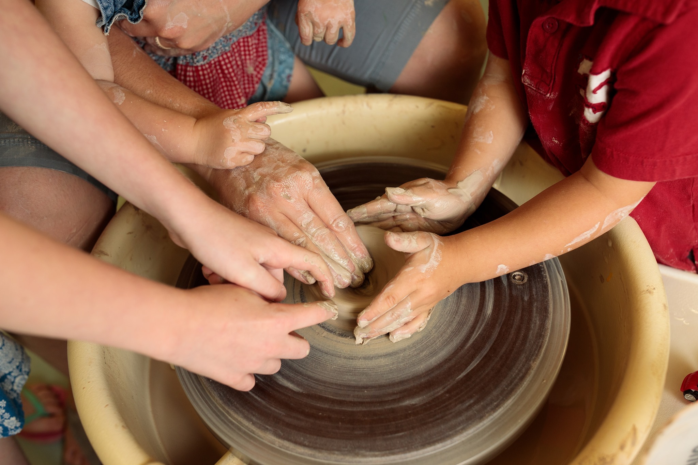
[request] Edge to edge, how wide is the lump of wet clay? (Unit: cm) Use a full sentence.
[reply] To fit around the lump of wet clay, the fingers should spread 9.0 cm.
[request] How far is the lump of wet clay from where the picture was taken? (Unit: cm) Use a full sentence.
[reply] The lump of wet clay is at a depth of 57.2 cm.
